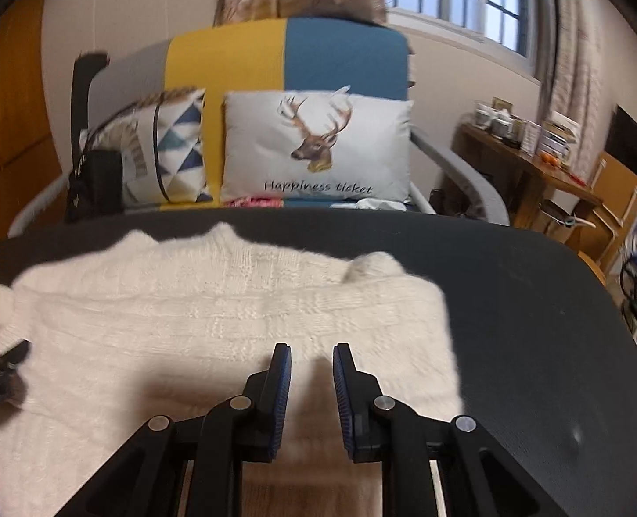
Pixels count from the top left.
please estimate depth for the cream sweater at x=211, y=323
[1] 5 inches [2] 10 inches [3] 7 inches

[3] 7 inches

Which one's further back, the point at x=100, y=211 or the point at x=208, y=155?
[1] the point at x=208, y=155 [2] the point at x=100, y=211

[1] the point at x=208, y=155

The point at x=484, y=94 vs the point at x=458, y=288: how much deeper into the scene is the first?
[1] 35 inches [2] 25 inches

[2] 25 inches

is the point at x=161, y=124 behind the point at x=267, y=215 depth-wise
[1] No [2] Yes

[2] Yes

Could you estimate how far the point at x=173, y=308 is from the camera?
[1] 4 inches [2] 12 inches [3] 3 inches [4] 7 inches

[4] 7 inches

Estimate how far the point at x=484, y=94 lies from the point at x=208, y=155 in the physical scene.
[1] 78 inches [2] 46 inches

[2] 46 inches

